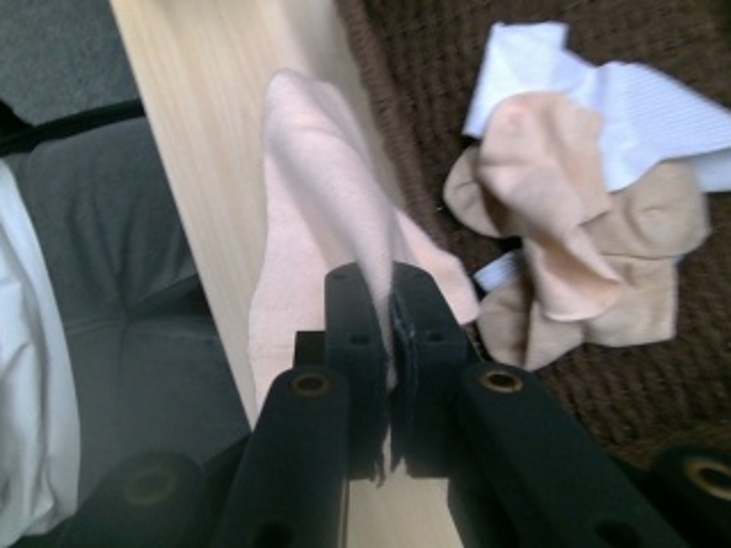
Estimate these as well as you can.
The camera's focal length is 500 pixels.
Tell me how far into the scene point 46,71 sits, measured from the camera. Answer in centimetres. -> 106.4 centimetres
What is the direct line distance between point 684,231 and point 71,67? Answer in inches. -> 47.9 inches
